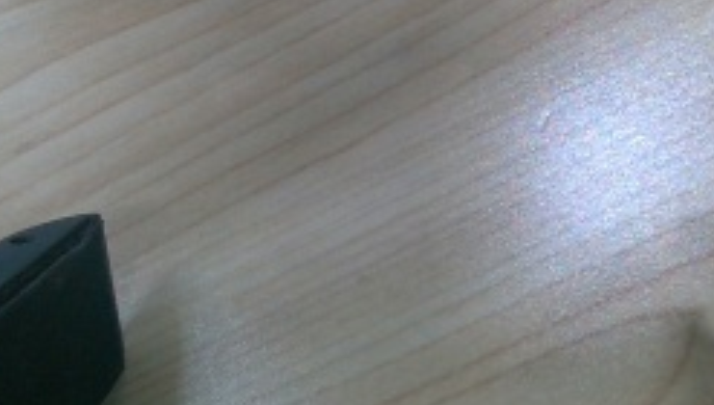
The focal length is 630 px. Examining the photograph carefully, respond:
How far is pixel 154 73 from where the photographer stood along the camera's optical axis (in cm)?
11.8

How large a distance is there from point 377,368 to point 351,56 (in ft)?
0.189

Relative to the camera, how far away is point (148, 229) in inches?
4.10

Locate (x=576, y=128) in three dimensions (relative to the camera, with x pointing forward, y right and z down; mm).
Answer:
(110, 39, -13)

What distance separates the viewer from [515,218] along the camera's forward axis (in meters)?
0.103

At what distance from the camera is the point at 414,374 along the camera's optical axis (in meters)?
0.092

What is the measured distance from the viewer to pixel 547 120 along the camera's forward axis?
11.1 cm

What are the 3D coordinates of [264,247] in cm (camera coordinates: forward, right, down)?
(10.2, -1.5, 0.7)

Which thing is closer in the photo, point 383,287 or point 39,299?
point 39,299

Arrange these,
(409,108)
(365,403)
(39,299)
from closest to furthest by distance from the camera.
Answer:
1. (39,299)
2. (365,403)
3. (409,108)

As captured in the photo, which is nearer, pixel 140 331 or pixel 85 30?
pixel 140 331

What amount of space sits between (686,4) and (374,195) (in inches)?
2.87

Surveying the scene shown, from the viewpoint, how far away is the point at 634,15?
0.394ft

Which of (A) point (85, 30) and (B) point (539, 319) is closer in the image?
(B) point (539, 319)

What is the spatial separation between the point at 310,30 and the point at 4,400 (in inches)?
3.24

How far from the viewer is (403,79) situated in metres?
0.115

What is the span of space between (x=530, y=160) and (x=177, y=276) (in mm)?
62

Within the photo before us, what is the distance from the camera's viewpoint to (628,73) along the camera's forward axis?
0.375ft

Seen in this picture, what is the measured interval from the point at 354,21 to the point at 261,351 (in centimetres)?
6.4

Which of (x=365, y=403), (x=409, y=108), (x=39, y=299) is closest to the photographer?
(x=39, y=299)

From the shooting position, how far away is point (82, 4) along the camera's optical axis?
0.125 meters

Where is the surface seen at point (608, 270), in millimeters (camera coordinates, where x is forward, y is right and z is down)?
(98, 40, 11)

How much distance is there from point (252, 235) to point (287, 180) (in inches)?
0.44
